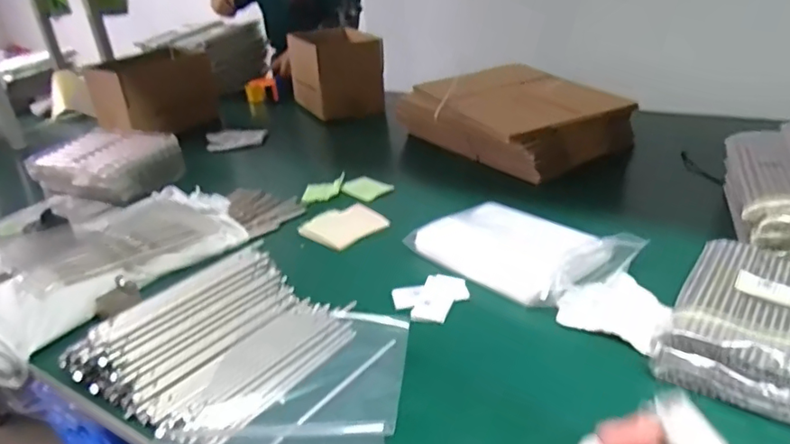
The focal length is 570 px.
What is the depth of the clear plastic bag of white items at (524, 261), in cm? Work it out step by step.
Edges: (403, 241), (646, 243)
Real span ≈ 34.7 cm
Apparent span = √((646 − 403)² + (243 − 241)²) = 243 px
Distance from the camera = focal length × real span ÷ apparent span = 570 × 34.7 ÷ 243 = 81.4 cm
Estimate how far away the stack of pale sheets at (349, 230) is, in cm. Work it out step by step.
Edges: (298, 231), (389, 222)
Real span ≈ 15.3 cm
Apparent span = √((389 − 298)² + (231 − 222)²) = 91 px
Distance from the camera = focal length × real span ÷ apparent span = 570 × 15.3 ÷ 91 = 95.8 cm
